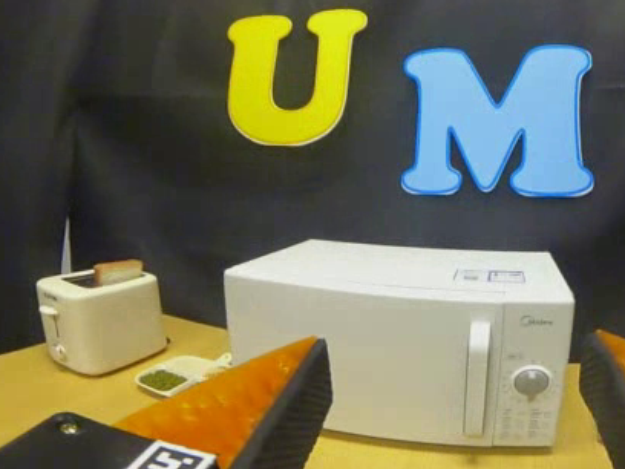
the white microwave at 402,342 distance to camera:
21.4in
white toaster pixel:
100,319
little dish position in the image:
173,374
depth to the surface at 406,376:
21.7in
